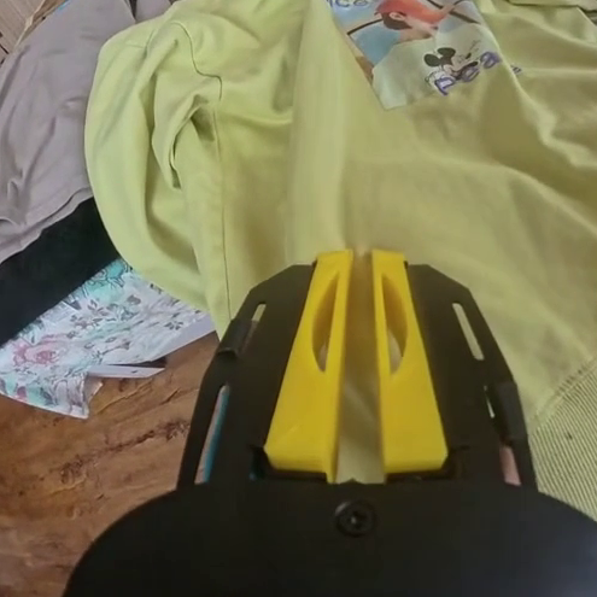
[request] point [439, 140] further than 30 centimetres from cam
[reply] nope
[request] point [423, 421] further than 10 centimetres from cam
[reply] nope
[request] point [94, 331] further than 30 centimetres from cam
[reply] yep
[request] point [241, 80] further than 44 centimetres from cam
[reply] nope
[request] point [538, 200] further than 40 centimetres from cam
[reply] nope
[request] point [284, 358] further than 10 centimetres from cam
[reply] nope
